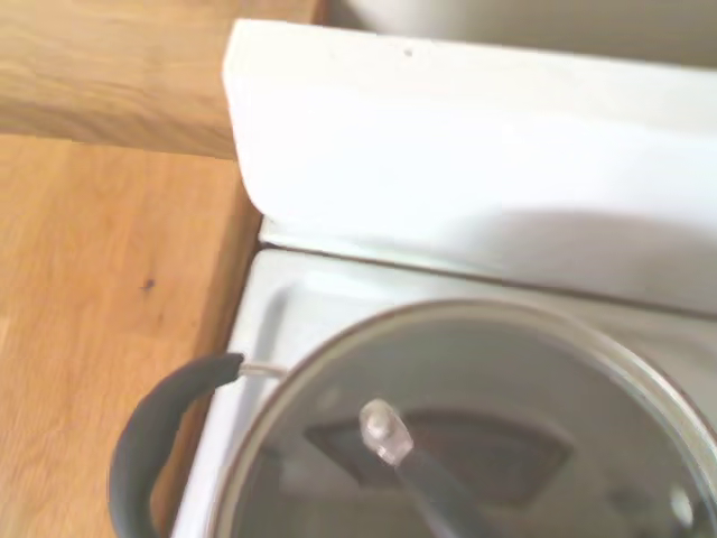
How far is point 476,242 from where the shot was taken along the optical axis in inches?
13.19

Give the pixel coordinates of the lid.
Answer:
[469, 438]

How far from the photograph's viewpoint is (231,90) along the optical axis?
0.295 meters

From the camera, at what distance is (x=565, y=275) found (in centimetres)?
33.9

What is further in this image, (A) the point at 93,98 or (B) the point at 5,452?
(A) the point at 93,98

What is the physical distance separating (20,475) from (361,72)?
9.68 inches

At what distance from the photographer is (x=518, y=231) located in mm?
323

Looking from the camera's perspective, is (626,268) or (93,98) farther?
(93,98)

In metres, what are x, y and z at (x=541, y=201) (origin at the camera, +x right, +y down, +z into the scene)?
(0.079, -0.032, 0.304)

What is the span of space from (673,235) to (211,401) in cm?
23.5

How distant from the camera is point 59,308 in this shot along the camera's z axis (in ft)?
1.146

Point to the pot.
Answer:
[150,432]

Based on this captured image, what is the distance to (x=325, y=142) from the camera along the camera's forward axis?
307mm

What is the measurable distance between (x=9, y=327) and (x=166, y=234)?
92 millimetres

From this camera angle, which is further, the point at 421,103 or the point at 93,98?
the point at 93,98

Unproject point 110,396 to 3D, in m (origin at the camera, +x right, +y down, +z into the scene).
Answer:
(-0.126, 0.060, 0.331)

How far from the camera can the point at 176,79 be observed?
0.419 metres

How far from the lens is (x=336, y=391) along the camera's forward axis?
0.804 ft

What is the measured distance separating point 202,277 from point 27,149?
0.436 ft
